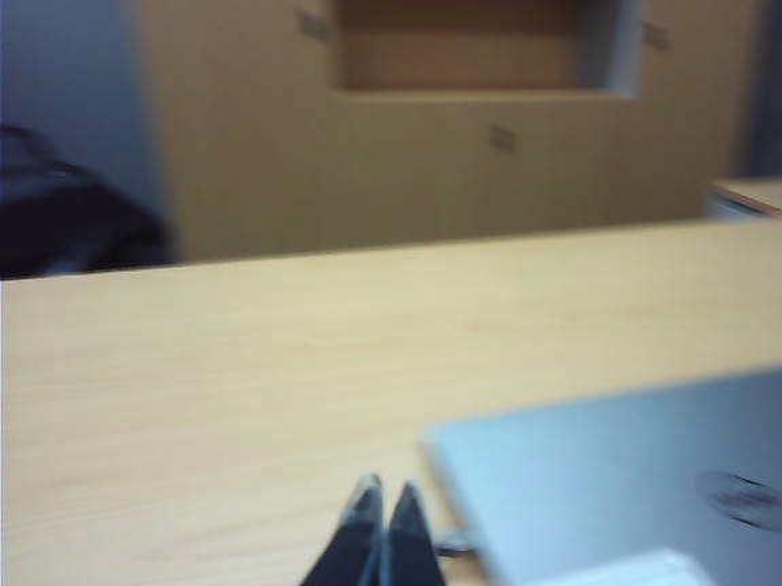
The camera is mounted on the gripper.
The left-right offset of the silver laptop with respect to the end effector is 0.187 metres to the right.
